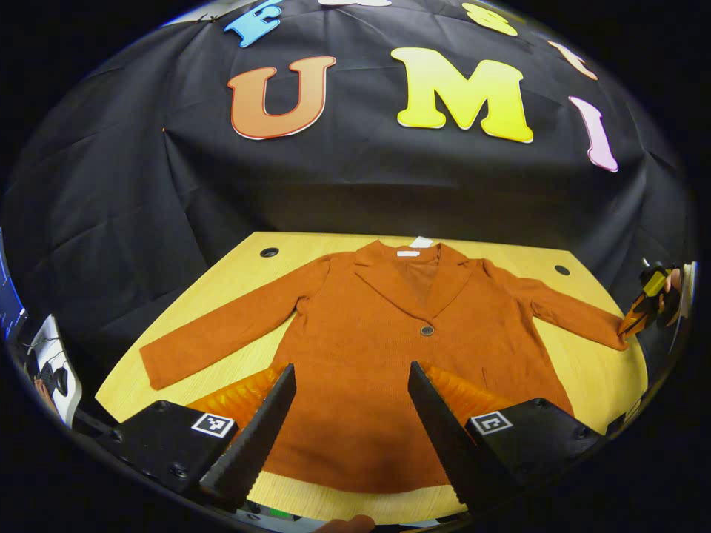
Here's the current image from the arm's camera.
> Where along the depth axis is the garment at x=356, y=348, counting from the camera? Measure in cm. Answer in a sentence.
I'd say 32.5 centimeters.
> If I drew a straight line from the spot at pixel x=466, y=418 to the garment at x=356, y=348, how long would it be? Measure in cm. Tell me briefly.
Straight line: 26.2 centimeters.
> From this vantage point, how far off is the spot at pixel x=282, y=146? Measure in cm. Answer in a sentence.
The spot at pixel x=282, y=146 sits about 51.4 centimeters away.
> Tell me the distance from the camera to the spot at pixel x=351, y=214. Measure in cm. Answer in a sentence.
It's roughly 62.4 centimeters from the lens.
> What's the distance from my viewpoint to the spot at pixel x=264, y=226? Measure in cm. Tell me briefly.
Depth: 71.0 centimeters.
> From this vantage point, how far off is the spot at pixel x=466, y=418? Measure in cm. Tell me briefly.
About 7.4 centimeters.
